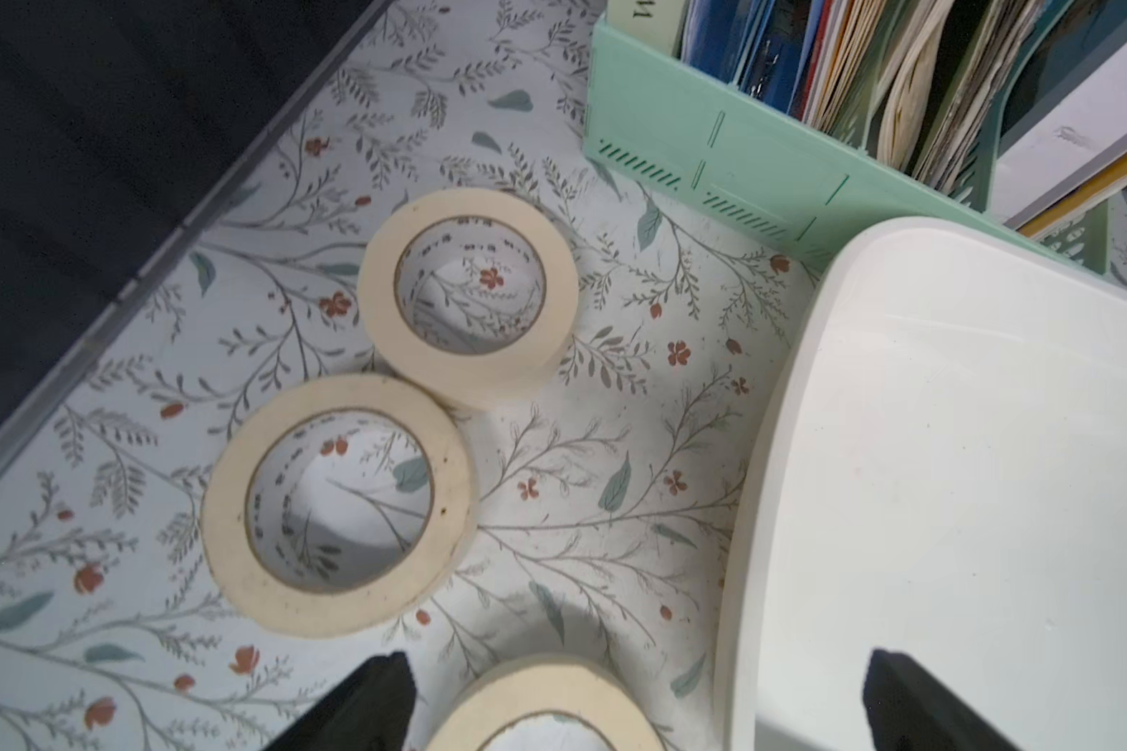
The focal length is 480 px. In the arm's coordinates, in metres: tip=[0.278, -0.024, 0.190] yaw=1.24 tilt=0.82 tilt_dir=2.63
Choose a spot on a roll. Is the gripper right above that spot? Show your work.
Roll: at (563, 687)
Where the gripper would land: (568, 616)
Offset right in the picture ~ -0.003 m
Offset up in the picture ~ -0.025 m
Picture right, in the arm's axes = (cos(yaw), sin(yaw)) = (cos(1.24), sin(1.24)) = (0.325, 0.946)
Picture up, in the arm's axes = (-sin(yaw), cos(yaw)) = (-0.946, 0.325)
Move = offset right * picture right + offset up * picture up = -0.003 * (0.325, 0.946) + (-0.025) * (-0.946, 0.325) = (0.023, -0.011) m
New position = tip + move = (0.278, -0.024) + (0.023, -0.011) = (0.301, -0.035) m
Length of the move = sqrt(0.023**2 + (-0.011)**2) = 0.025 m
Lined up (within 0.02 m)? 0.025 >= 0.02, so no
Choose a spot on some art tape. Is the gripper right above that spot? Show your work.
Art tape: at (468, 284)
Where the gripper would land: (568, 616)
Offset right in the picture ~ -0.070 m
Offset up in the picture ~ 0.181 m
Picture right, in the arm's axes = (cos(yaw), sin(yaw)) = (cos(1.24), sin(1.24)) = (0.325, 0.946)
Picture up, in the arm's axes = (-sin(yaw), cos(yaw)) = (-0.946, 0.325)
Move = offset right * picture right + offset up * picture up = -0.070 * (0.325, 0.946) + 0.181 * (-0.946, 0.325) = (-0.194, -0.007) m
New position = tip + move = (0.278, -0.024) + (-0.194, -0.007) = (0.084, -0.031) m
Length of the move = sqrt((-0.194)**2 + (-0.007)**2) = 0.194 m
Lined up (within 0.02 m)? 0.194 >= 0.02, so no
